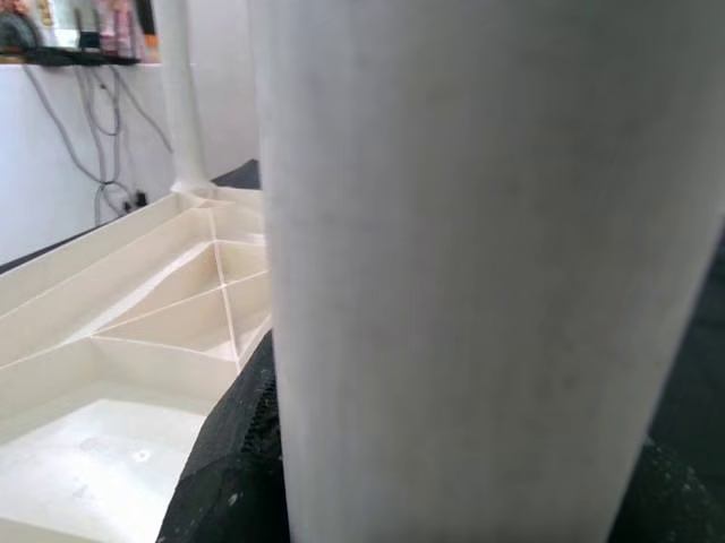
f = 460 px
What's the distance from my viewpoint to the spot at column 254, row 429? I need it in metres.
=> The camera is 0.065 m from the spot at column 254, row 429.
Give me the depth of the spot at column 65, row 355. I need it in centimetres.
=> Roughly 27.7 cm.
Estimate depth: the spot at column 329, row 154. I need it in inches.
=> Somewhere near 1.9 in.
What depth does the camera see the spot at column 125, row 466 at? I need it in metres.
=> Estimated at 0.226 m.
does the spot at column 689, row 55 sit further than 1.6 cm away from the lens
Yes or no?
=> Yes
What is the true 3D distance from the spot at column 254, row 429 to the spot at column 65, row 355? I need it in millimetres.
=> The distance is about 271 mm.
